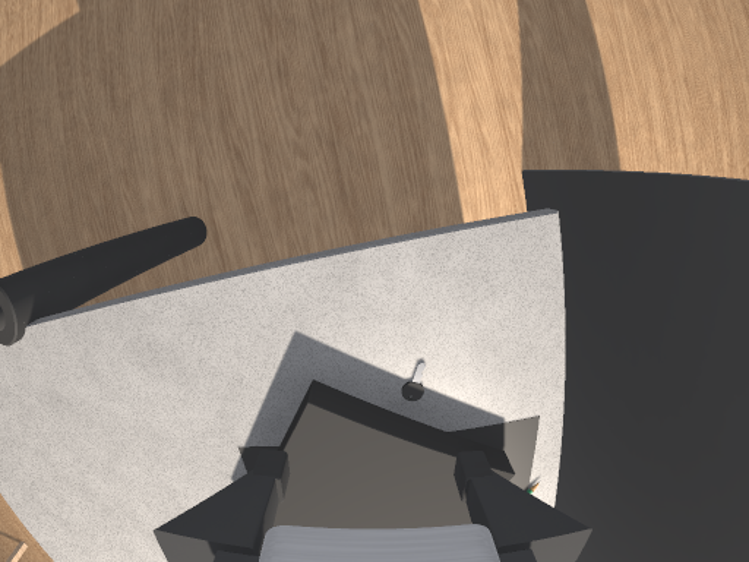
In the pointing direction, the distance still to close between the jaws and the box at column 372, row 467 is 8.0 inches.
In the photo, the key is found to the right of the gripper.
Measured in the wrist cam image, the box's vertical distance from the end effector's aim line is 6.9 inches down.
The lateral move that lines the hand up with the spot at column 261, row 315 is 4.2 inches left.
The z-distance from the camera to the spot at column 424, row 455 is 14.6 inches.
